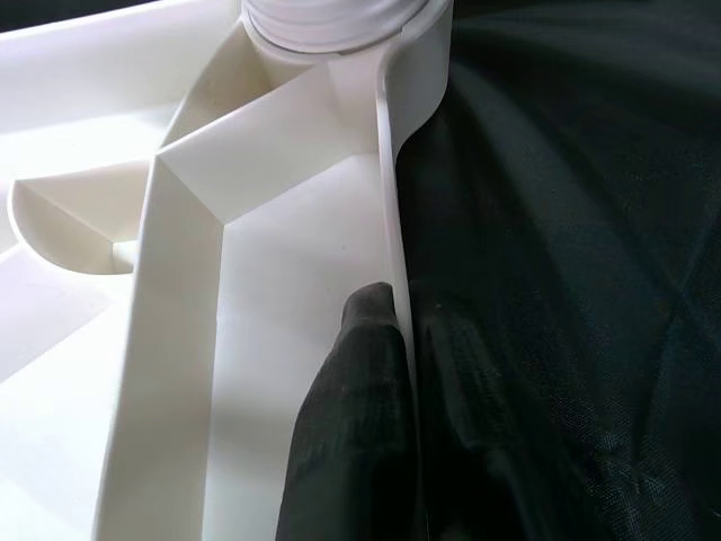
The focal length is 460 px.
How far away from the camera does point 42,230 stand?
14.8cm

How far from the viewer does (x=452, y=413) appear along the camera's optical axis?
0.190 feet

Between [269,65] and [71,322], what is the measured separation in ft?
0.31

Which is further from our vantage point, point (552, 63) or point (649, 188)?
point (552, 63)

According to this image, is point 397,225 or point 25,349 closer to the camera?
point 397,225

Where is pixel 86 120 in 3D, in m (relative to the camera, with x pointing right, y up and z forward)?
(-0.110, 0.059, 0.180)

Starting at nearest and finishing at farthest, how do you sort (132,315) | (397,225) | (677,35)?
(397,225) < (132,315) < (677,35)

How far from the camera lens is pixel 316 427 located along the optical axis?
6.0cm

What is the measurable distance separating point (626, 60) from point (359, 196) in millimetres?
101

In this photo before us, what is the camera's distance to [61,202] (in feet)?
0.51

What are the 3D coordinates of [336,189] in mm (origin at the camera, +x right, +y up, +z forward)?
(-9, 27, 156)

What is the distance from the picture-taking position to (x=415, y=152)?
6.04 inches

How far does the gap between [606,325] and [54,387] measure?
15.3 cm

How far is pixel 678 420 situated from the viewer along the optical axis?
0.10 meters

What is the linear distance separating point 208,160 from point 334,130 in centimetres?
4.1

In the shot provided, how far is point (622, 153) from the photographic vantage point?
0.455 feet

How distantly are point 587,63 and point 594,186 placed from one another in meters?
0.05

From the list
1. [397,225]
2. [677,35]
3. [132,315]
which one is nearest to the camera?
[397,225]

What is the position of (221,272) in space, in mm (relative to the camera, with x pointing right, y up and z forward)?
(-45, -1, 144)

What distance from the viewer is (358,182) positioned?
158 mm

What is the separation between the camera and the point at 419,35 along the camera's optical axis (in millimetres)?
111

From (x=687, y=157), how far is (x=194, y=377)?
0.15 metres
